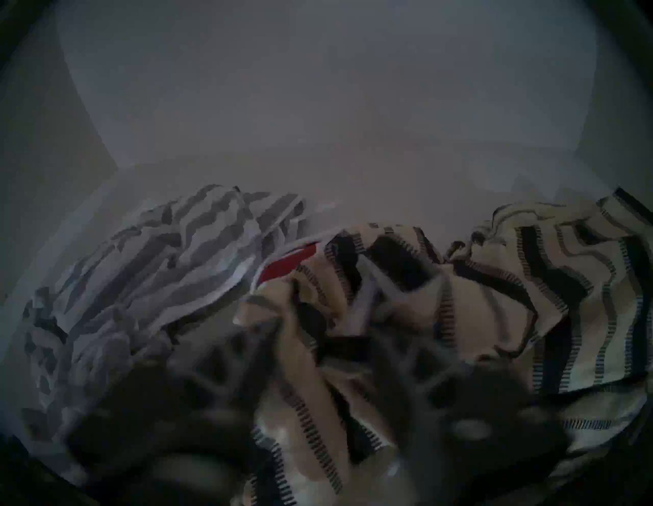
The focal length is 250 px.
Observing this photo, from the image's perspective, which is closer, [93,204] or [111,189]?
[93,204]

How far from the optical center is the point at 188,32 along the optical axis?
31.4cm

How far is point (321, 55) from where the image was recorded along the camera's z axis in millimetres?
329

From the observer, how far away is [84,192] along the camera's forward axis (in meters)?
0.450

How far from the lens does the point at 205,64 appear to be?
1.152 ft

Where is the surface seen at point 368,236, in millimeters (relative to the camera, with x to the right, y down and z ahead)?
(23, -7, 127)

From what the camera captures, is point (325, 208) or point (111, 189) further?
point (111, 189)

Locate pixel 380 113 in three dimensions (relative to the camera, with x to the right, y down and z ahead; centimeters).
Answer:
(9.2, -21.6, 37.8)

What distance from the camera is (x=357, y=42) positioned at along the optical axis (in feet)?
1.013

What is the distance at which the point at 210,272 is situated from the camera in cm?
17.6

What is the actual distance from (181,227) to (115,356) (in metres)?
0.115

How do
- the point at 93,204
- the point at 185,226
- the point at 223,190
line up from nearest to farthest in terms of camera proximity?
the point at 185,226 < the point at 223,190 < the point at 93,204

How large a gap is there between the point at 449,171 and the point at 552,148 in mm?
228

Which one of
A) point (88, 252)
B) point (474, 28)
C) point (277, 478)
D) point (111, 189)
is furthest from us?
point (111, 189)

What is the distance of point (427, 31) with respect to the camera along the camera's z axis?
0.924 ft

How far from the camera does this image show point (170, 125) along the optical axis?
439 millimetres

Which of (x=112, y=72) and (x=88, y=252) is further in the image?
(x=112, y=72)

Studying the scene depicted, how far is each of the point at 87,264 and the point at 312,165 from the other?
311 millimetres

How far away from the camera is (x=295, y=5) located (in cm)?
28.2

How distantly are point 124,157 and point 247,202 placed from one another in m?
0.504

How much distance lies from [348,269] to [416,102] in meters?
0.355

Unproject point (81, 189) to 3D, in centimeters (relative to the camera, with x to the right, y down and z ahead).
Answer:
(-51.7, -12.9, 44.1)

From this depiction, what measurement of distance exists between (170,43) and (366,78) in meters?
0.321
